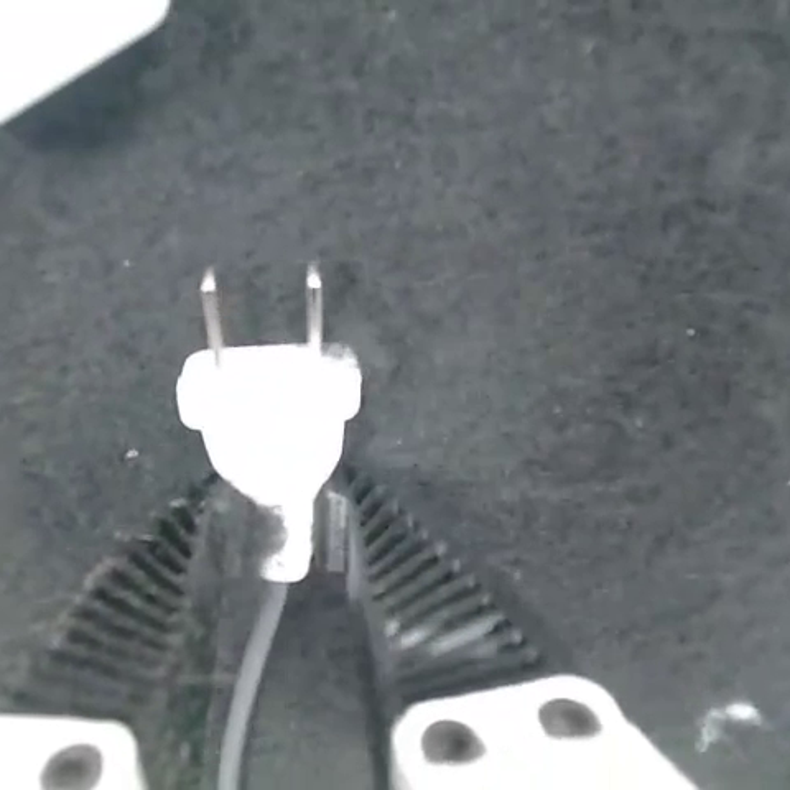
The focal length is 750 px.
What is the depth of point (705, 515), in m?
0.122
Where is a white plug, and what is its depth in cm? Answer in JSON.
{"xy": [270, 407], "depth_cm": 10.5}
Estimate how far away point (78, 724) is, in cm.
7.3
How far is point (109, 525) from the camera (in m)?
0.119
